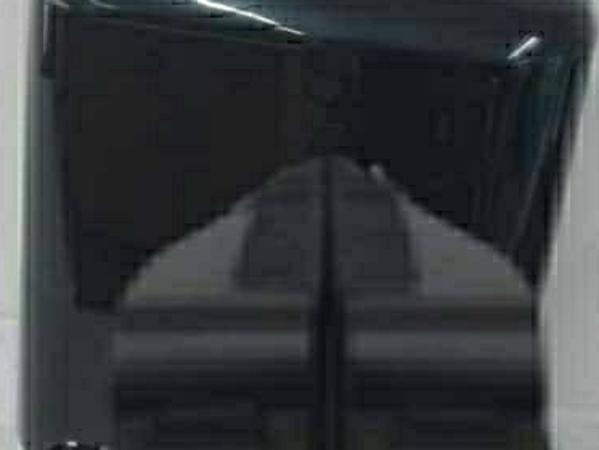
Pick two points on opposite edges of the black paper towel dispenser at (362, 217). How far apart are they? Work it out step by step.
True span ≈ 28.6 cm
Endpoints: (24, 200), (553, 228)
Span in the image = √((553 − 24)² + (228 − 200)²) = 530 px
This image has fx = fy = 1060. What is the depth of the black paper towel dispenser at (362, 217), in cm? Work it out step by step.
Depth = focal length × true span / span in the image = 1060 × 28.6 / 530 = 57.2 cm
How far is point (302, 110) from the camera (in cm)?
53.8
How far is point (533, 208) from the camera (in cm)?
55.8
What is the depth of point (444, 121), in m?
0.535
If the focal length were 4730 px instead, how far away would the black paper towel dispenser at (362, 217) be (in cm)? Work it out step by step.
Depth = focal length × true span / span in the image = 4730 × 28.6 / 530 = 255.2 cm
